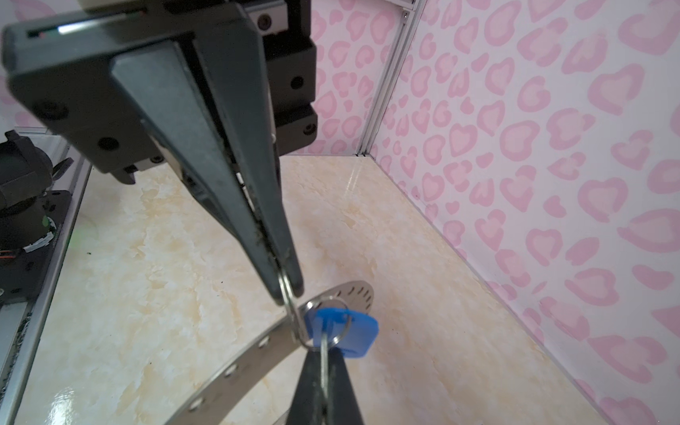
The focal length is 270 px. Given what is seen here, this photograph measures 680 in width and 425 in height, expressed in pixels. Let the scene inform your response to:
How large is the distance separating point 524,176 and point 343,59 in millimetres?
511

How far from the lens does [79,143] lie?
9.0cm

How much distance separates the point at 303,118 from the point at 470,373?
450mm

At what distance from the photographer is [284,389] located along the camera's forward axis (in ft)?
1.066

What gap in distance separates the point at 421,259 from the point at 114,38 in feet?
1.888

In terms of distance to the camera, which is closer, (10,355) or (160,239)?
(10,355)

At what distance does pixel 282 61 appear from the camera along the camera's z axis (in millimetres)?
111

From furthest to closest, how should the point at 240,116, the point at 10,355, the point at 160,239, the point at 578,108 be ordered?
the point at 578,108
the point at 160,239
the point at 10,355
the point at 240,116

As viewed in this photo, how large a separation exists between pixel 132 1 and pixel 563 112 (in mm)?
609

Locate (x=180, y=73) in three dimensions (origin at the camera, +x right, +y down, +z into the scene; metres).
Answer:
(-0.047, -0.038, 0.075)

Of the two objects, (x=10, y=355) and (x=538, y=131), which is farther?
(x=538, y=131)

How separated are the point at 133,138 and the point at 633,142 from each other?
60.3 centimetres

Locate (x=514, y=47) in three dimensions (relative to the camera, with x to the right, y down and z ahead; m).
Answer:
(0.334, -0.298, 0.539)

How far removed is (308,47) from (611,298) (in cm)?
58.2

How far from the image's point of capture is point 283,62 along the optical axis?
0.366 ft

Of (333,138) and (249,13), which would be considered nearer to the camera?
(249,13)

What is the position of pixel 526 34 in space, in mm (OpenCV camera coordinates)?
(346, -311, 523)

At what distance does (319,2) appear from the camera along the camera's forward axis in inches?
24.62

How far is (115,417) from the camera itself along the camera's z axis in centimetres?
25.8

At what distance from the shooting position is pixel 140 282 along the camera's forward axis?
362 mm

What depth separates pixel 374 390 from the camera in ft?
1.178

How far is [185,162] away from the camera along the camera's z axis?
0.072m

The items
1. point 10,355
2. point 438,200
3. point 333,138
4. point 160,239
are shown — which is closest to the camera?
point 10,355
